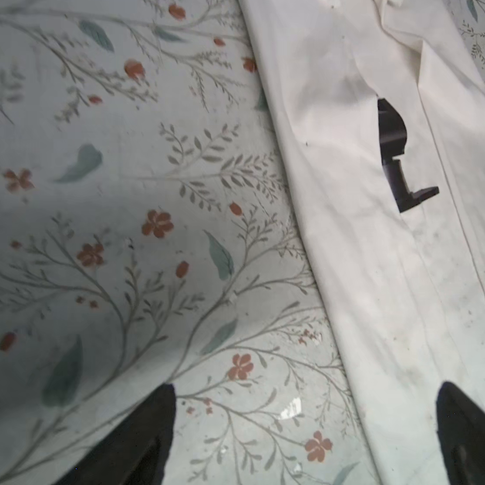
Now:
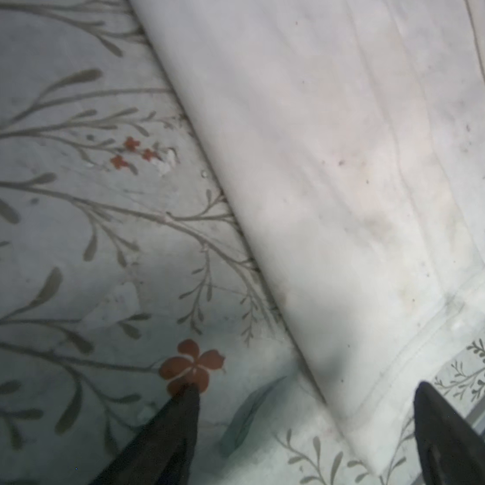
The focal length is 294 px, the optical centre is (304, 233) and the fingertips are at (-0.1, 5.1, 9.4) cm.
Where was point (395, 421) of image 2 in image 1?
out of view
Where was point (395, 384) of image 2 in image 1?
[424, 480]
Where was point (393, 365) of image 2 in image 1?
[423, 466]
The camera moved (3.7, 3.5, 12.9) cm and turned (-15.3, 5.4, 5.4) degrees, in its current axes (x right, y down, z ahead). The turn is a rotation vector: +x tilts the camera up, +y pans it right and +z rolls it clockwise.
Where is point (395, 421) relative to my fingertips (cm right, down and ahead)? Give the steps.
In image 1: out of view, so can't triangulate
Estimated depth ≈ 13.2 cm
Right of the camera ≈ 4.1 cm
Down from the camera ≈ 7.9 cm
From the fingertips = (right, down, depth) - fingertips = (4.1, 7.9, 13.2) - (-0.1, 5.1, 9.4) = (4.2, 2.8, 3.8) cm
Would closing now pinch that exact spot? no
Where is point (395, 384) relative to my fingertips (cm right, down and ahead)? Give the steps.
In image 1: (424, 480)
Lens distortion: small, but non-square pixels can throw off triangulation
Estimated depth ≈ 13.2 cm
Right of the camera ≈ 4.1 cm
Down from the camera ≈ 6.4 cm
From the fingertips = (right, down, depth) - fingertips = (4.1, 6.4, 13.2) - (-0.1, 5.1, 9.4) = (4.2, 1.3, 3.8) cm
Would closing now pinch that exact spot? no
